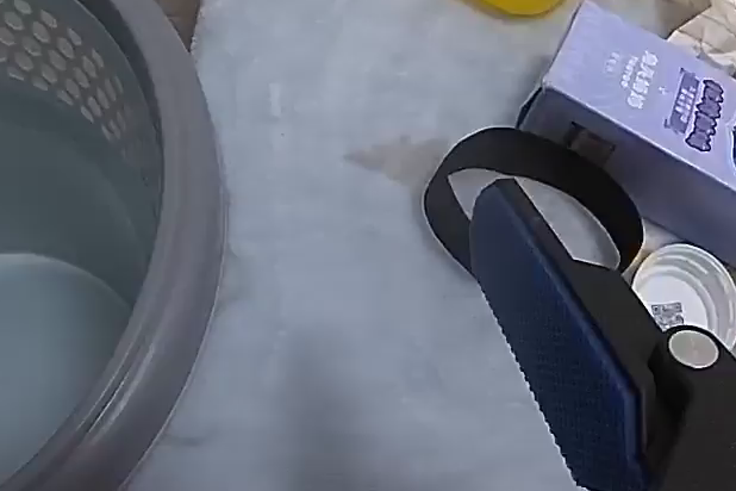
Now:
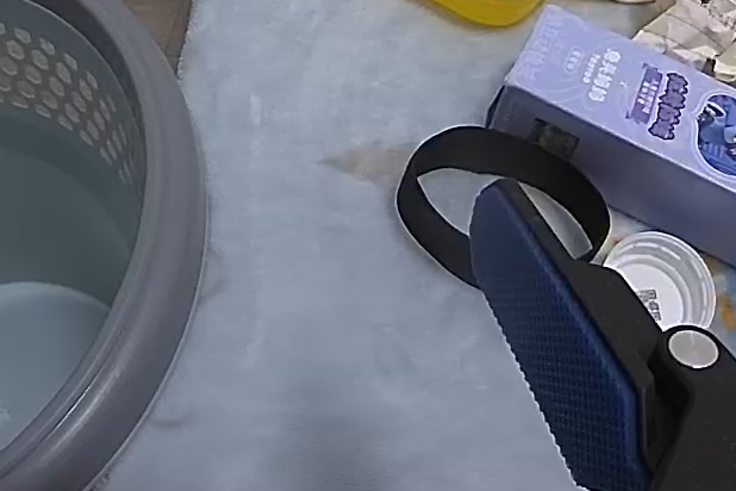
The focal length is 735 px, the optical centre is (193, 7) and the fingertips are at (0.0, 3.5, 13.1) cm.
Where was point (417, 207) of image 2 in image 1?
[447, 210]
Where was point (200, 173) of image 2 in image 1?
[219, 166]
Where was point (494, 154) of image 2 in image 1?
[526, 157]
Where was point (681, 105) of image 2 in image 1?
[717, 115]
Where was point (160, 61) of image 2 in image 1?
[173, 41]
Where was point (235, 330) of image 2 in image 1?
[257, 340]
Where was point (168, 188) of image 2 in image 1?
[187, 184]
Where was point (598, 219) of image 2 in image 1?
[630, 230]
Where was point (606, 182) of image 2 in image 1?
[640, 192]
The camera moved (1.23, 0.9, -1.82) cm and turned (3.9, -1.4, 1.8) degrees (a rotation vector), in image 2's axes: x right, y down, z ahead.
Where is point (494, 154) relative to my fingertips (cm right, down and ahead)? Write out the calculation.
Match in image 1: (526, 157)
Lens distortion: too large to triangulate
Depth by eye ≈ 21.3 cm
Right of the camera ≈ 9.4 cm
Down from the camera ≈ 4.6 cm
From the fingertips = (right, down, depth) - fingertips = (9.4, 4.6, 21.3) - (0.0, 3.5, 13.1) = (9.4, 1.1, 8.2) cm
Would closing now pinch that exact spot? no
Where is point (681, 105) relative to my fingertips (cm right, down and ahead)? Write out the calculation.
Match in image 1: (717, 115)
Lens distortion: too large to triangulate
Depth by eye ≈ 19.1 cm
Right of the camera ≈ 15.2 cm
Down from the camera ≈ 3.1 cm
From the fingertips = (right, down, depth) - fingertips = (15.2, 3.1, 19.1) - (0.0, 3.5, 13.1) = (15.2, -0.4, 6.0) cm
Would closing now pinch that exact spot? no
